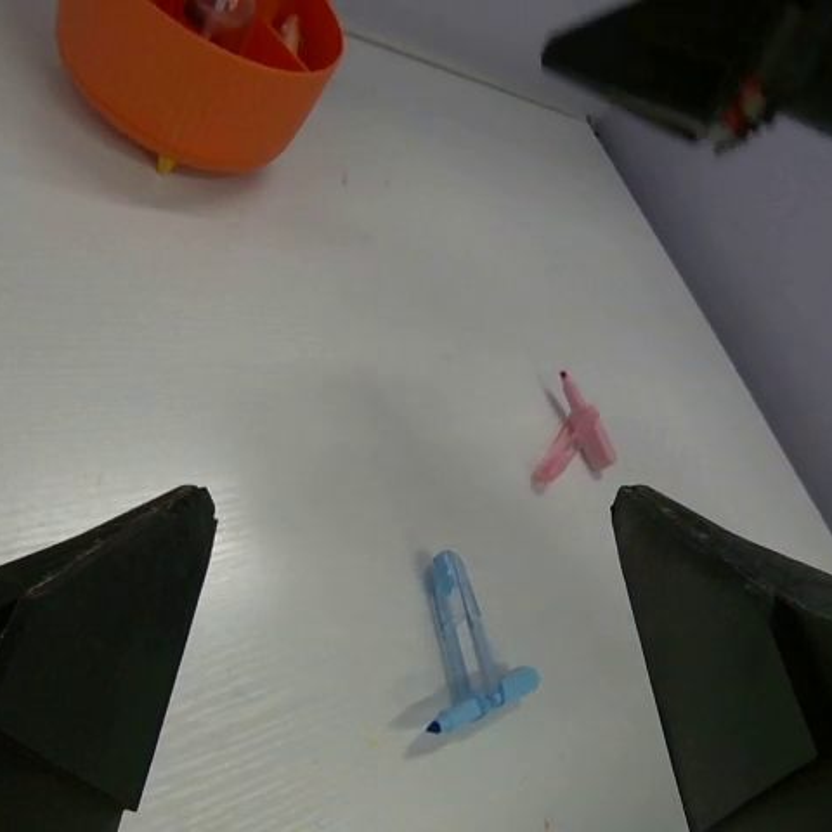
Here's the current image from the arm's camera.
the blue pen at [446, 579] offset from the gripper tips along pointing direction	8.5cm
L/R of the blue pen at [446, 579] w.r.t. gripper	right
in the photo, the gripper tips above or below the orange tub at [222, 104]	below
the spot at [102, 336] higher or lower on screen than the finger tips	higher
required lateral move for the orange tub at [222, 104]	left
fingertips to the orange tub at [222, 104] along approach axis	28.3cm
